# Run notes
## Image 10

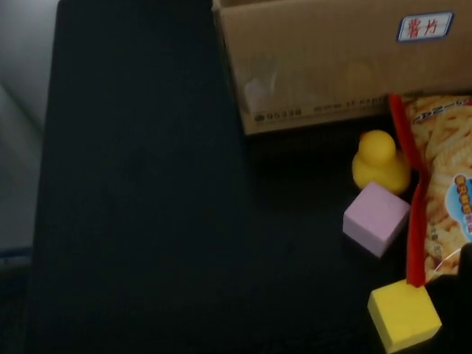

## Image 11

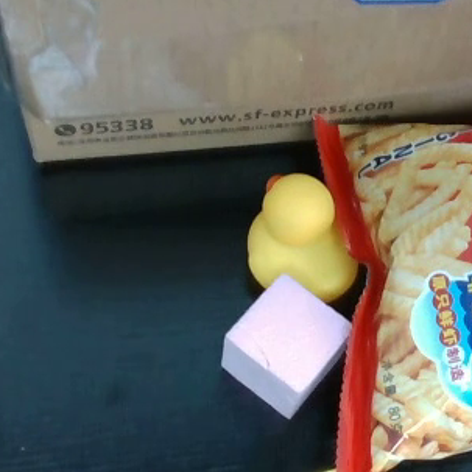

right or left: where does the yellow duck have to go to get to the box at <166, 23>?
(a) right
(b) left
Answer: b
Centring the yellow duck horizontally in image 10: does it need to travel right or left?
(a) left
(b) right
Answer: a
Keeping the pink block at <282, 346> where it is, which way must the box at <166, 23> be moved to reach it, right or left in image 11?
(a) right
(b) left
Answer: a
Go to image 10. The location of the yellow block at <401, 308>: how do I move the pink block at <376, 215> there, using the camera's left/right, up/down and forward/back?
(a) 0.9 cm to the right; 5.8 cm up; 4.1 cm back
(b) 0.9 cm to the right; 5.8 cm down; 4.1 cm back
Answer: b
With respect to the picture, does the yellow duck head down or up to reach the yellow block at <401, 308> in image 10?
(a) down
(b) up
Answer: a
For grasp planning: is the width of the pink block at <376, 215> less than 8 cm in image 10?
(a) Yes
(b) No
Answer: a
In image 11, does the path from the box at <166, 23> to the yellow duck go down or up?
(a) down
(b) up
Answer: a
